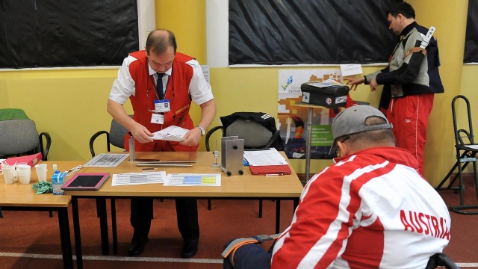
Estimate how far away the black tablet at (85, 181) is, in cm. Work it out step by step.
Edges: (61, 188), (109, 174)
Physical span: about 25.7 cm
Span in the image = sqrt((109 - 61)^2 + (188 - 174)^2) = 50 px
Focal length: about 370 px
Distance from the camera = focal length * physical span / span in the image = 370 * 25.7 / 50 = 190.2 cm
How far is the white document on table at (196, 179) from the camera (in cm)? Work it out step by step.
Edges: (164, 179), (221, 179)
Physical span: about 30.6 cm
Span in the image = 221 - 164 = 57 px
Distance from the camera = focal length * physical span / span in the image = 370 * 30.6 / 57 = 198.6 cm
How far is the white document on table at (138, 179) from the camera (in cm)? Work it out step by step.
Edges: (111, 179), (166, 177)
Physical span: about 29.5 cm
Span in the image = sqrt((166 - 111)^2 + (179 - 177)^2) = 55 px
Distance from the camera = focal length * physical span / span in the image = 370 * 29.5 / 55 = 198.5 cm
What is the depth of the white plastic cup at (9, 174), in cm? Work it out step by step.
Edges: (8, 166), (8, 184)
Physical span: about 9.8 cm
Span in the image = 184 - 166 = 18 px
Distance from the camera = focal length * physical span / span in the image = 370 * 9.8 / 18 = 201.4 cm
